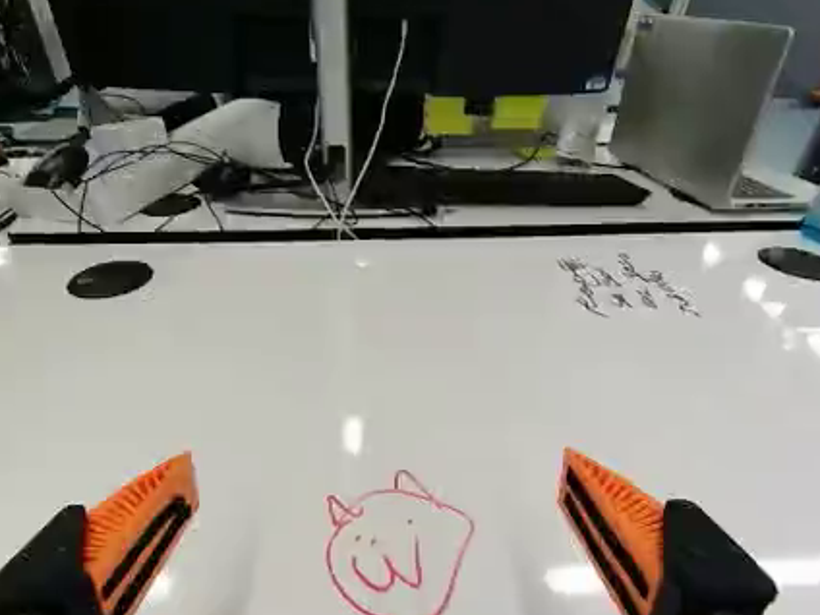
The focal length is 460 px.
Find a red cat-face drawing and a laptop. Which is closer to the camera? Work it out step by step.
Red cat-face drawing: at (401, 552), depth ≈ 27.0 cm
Laptop: at (702, 105), depth ≈ 66.3 cm
Comparison: 27.0 < 66.3
Closer to the camera: red cat-face drawing
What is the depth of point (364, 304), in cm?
48.5
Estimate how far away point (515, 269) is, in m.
0.550
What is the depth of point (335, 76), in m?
0.543
